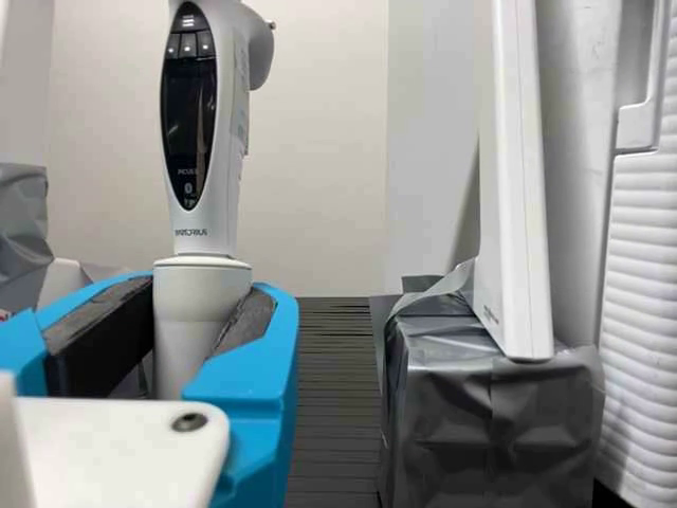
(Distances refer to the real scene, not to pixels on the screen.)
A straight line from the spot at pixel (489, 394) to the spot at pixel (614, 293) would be 7.8 cm long.
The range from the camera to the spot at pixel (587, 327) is 23.9 cm.
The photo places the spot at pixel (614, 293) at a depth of 22.1 cm.
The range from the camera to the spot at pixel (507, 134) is 21.2 cm.
